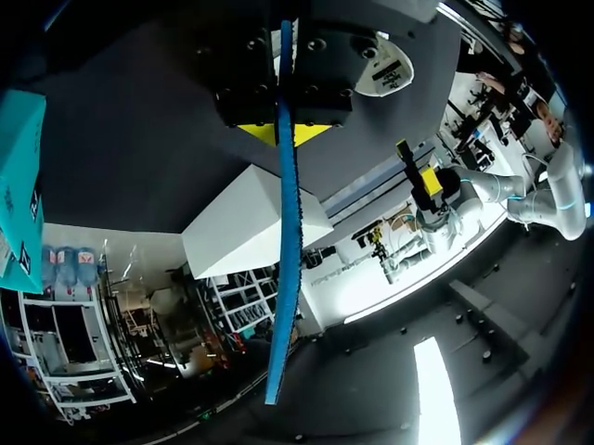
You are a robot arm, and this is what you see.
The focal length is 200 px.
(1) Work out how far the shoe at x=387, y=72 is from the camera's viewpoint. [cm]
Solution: 12.5
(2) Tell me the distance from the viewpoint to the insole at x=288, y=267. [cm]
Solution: 7.2
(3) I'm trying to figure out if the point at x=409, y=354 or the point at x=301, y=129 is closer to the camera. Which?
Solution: point at x=301, y=129
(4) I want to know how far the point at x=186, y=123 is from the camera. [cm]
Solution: 23.8
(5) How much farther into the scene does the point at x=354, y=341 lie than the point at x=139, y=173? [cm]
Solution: 377.5
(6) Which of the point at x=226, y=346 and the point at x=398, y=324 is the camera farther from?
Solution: point at x=398, y=324
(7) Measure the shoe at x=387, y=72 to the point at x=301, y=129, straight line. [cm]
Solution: 13.0
